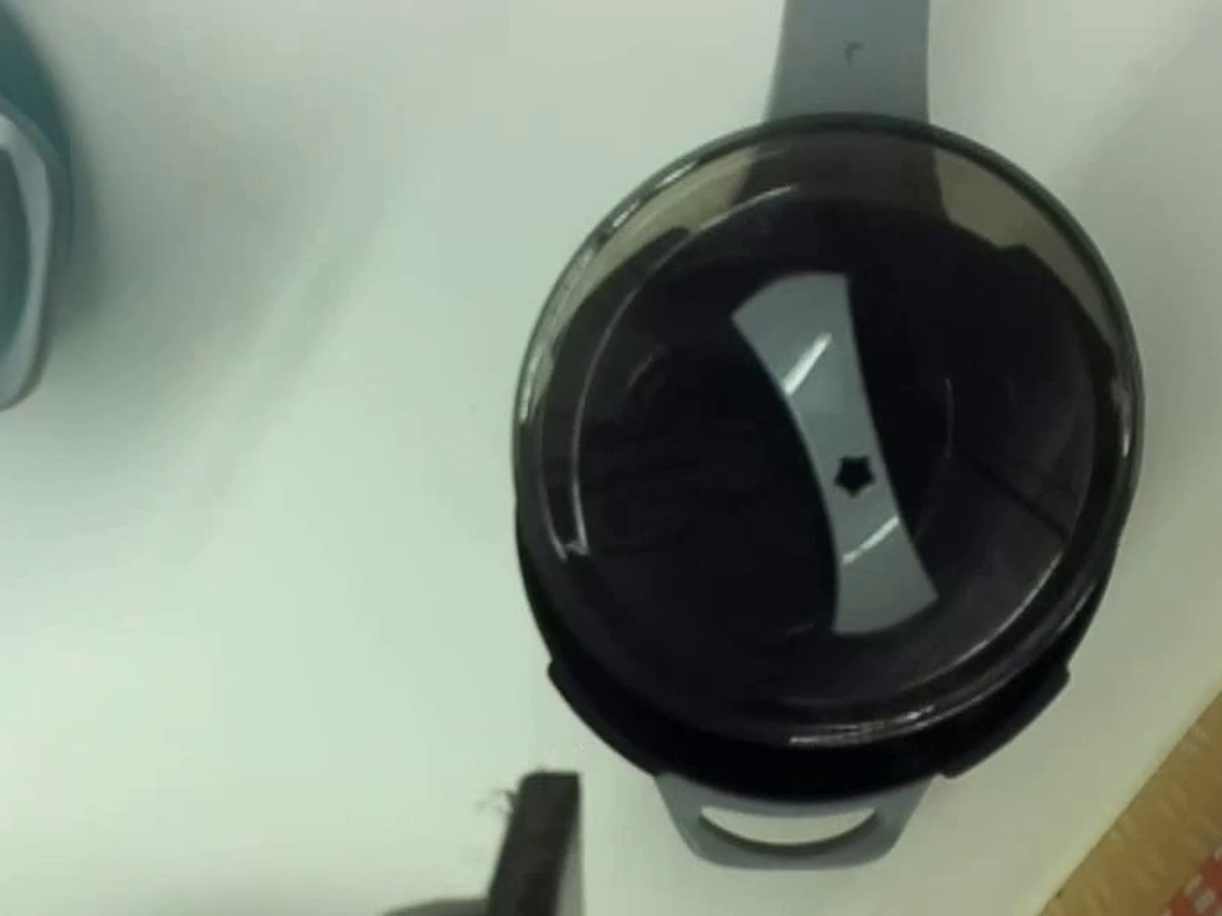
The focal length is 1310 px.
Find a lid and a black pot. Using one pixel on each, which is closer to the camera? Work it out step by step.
Lid: at (673, 519), depth ≈ 23.3 cm
Black pot: at (807, 768), depth ≈ 25.7 cm
Comparison: 23.3 < 25.7
Answer: lid
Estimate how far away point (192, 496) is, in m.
0.310
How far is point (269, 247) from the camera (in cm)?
29.4
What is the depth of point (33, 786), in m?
0.327
